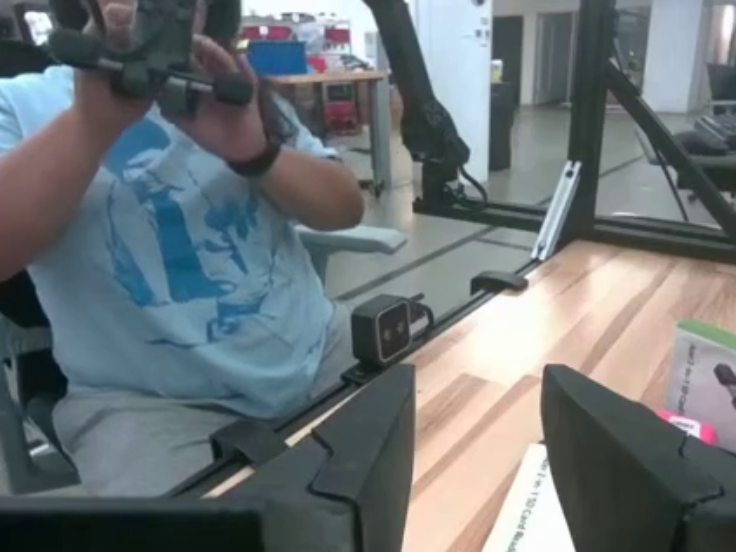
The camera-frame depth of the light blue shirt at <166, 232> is 0.577 metres.
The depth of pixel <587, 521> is 0.080 metres.
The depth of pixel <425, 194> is 0.930 metres.
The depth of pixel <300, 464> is 0.067 metres.
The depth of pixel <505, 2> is 4.386 metres.
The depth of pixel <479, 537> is 0.300 metres.
